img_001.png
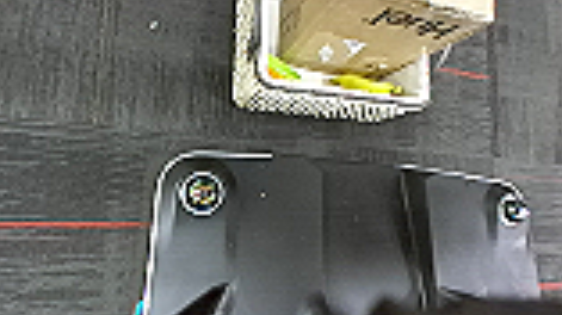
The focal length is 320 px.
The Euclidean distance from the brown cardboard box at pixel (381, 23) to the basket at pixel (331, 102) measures 0.173 m.
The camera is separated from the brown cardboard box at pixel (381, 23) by 0.545 m.
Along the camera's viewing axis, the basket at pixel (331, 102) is 0.658 m out.
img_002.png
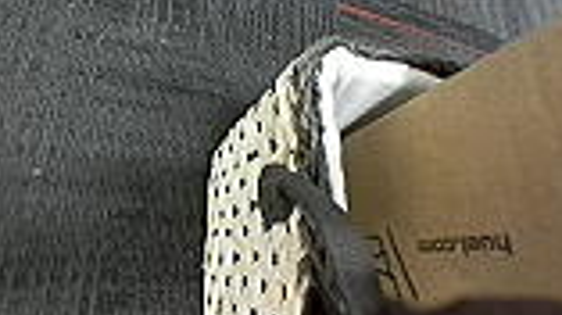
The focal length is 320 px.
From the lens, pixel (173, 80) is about 0.308 m away.
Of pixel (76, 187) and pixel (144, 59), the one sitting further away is pixel (144, 59).
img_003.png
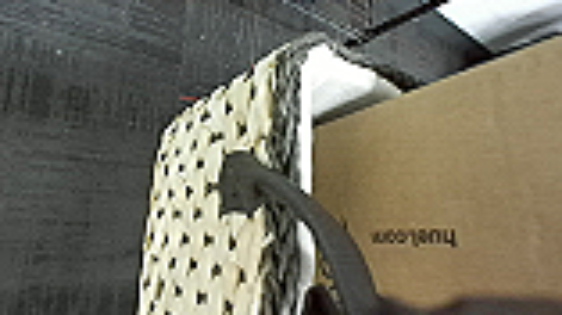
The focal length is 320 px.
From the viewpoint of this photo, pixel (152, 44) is 0.745 m away.
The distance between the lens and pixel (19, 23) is 0.591 m.
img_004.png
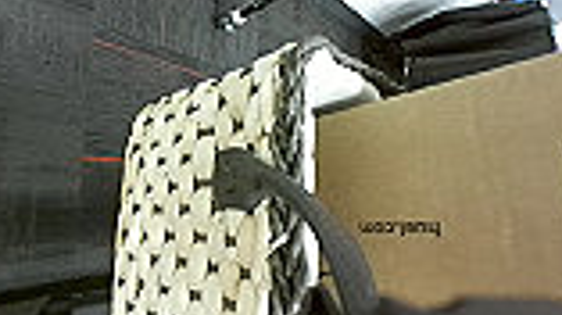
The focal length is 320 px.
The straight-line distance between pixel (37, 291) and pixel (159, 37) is 0.598 m.
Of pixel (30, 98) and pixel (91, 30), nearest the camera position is pixel (30, 98).
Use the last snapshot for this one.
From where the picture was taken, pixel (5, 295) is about 0.521 m away.
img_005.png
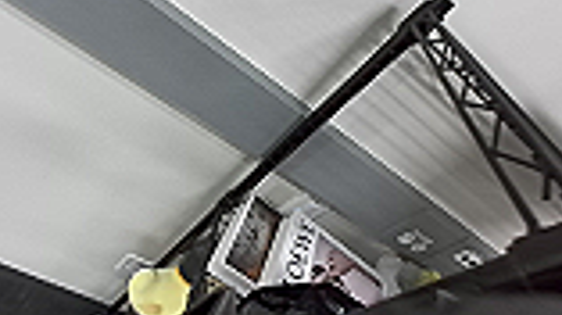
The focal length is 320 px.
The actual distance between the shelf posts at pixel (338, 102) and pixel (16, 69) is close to 0.553 m.
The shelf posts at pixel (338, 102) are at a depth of 0.458 m.
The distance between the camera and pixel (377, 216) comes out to 0.651 m.
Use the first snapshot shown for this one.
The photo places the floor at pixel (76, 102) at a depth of 0.607 m.
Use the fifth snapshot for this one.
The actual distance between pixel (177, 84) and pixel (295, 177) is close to 0.264 m.
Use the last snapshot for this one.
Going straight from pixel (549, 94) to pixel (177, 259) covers 0.841 m.
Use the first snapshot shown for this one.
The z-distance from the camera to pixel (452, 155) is 0.923 m.
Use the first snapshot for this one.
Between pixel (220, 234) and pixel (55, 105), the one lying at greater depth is pixel (55, 105).
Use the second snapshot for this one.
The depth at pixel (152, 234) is 0.260 m.
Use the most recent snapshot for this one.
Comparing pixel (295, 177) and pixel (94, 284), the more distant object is pixel (94, 284).
